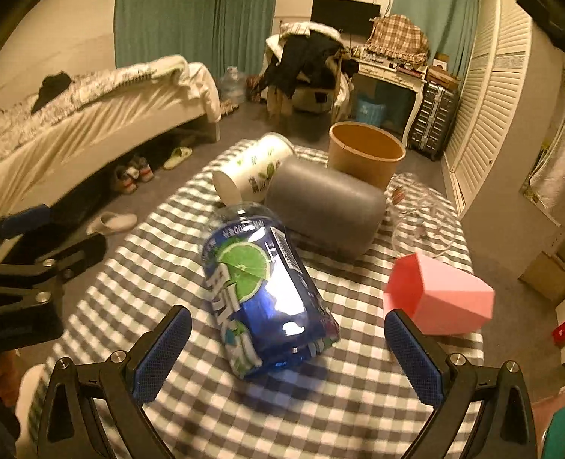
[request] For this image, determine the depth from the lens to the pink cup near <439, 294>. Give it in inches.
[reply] 5.0 inches.
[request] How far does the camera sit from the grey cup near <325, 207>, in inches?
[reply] 7.5 inches.
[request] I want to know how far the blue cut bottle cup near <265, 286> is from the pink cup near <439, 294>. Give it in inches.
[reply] 4.6 inches.
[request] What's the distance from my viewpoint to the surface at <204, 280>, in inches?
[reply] 7.6 inches.
